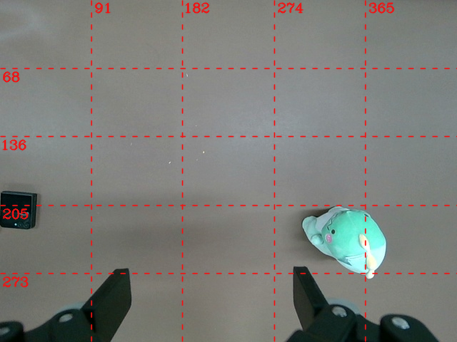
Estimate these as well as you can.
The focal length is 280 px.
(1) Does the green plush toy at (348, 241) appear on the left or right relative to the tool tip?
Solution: right
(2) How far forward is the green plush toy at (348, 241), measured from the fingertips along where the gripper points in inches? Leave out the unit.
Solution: 11.8
